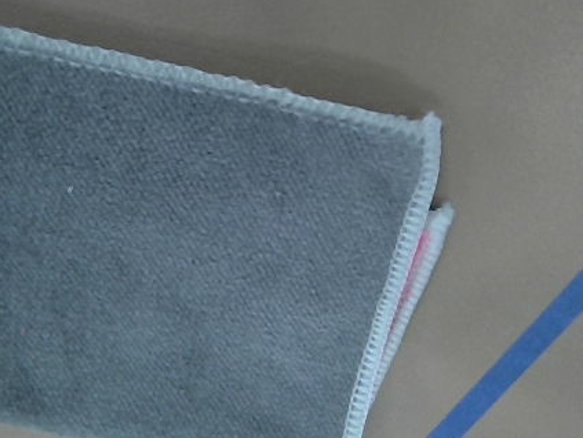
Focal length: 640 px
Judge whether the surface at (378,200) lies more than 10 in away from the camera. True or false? false
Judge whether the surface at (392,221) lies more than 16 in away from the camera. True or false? false
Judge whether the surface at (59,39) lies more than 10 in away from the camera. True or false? false
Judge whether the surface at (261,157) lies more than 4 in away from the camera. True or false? true
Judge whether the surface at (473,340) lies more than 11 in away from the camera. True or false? false
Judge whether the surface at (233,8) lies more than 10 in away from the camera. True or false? false
